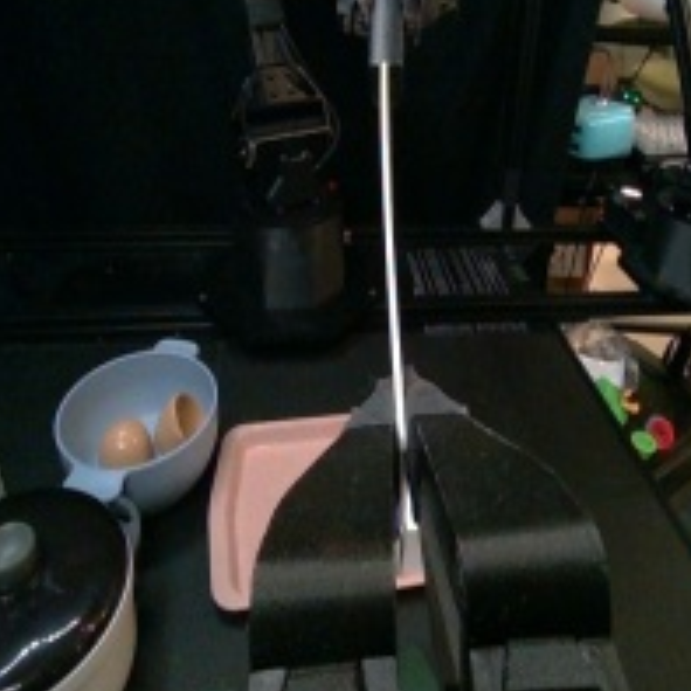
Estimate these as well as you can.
I want the one farther from the camera, the surface at (166, 384) or the surface at (555, 640).
The surface at (166, 384).
What is the depth value of the surface at (510, 643)?
Around 71 mm.
i need the depth for the surface at (341, 650)
Around 71 mm.
Can you measure the surface at (341, 650) to the surface at (555, 640)?
Around 28 mm.
